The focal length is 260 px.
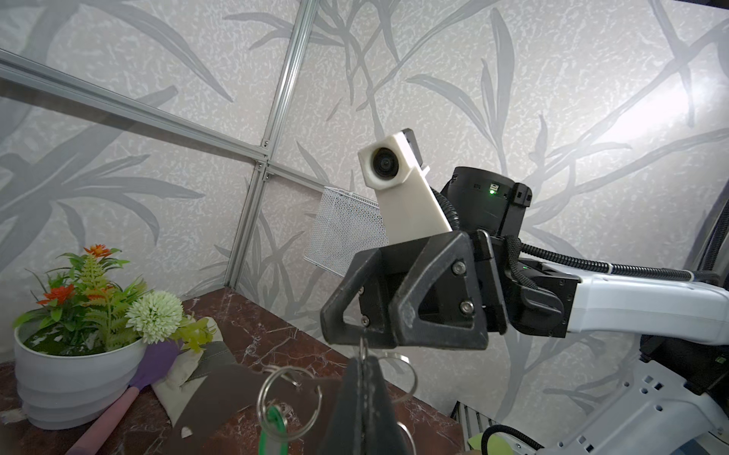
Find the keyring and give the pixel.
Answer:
[273,434]

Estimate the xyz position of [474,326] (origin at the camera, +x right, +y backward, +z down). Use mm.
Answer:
(64, -146, 53)

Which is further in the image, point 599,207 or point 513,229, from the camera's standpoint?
point 599,207

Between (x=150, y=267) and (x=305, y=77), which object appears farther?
(x=305, y=77)

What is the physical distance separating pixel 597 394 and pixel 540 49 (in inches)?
29.10

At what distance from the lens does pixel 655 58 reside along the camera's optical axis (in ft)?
1.72

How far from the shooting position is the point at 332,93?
2.372ft

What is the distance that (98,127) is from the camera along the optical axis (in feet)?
1.37

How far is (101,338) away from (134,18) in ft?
1.50

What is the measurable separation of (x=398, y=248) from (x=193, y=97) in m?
0.58

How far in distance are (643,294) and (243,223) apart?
0.84 metres

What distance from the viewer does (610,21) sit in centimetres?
54.2

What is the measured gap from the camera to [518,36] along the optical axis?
59.2 cm

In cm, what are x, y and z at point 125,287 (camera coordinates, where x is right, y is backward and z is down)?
(-50.2, -53.9, 12.1)

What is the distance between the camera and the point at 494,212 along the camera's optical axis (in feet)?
0.75

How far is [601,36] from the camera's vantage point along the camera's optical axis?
54.8 centimetres

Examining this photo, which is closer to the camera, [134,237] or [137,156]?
[137,156]

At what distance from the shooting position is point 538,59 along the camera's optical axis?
583mm
